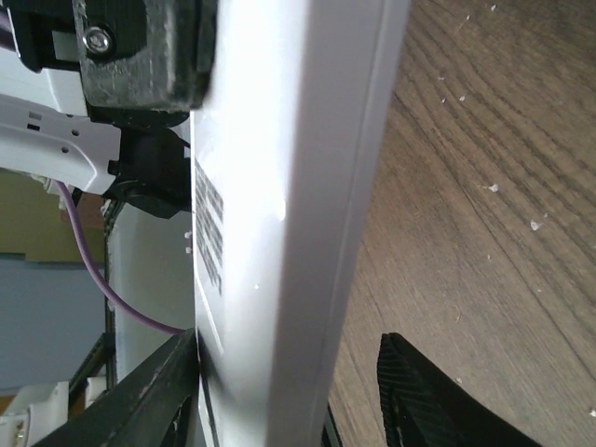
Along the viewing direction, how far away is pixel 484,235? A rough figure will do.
Roughly 22 centimeters

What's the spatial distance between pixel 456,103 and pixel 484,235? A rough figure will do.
Roughly 9 centimeters

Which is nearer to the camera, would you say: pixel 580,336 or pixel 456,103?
Pixel 580,336

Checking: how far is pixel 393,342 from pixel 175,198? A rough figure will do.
Roughly 34 centimeters

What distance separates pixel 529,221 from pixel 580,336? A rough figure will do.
Roughly 6 centimeters

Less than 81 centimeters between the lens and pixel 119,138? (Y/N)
Y

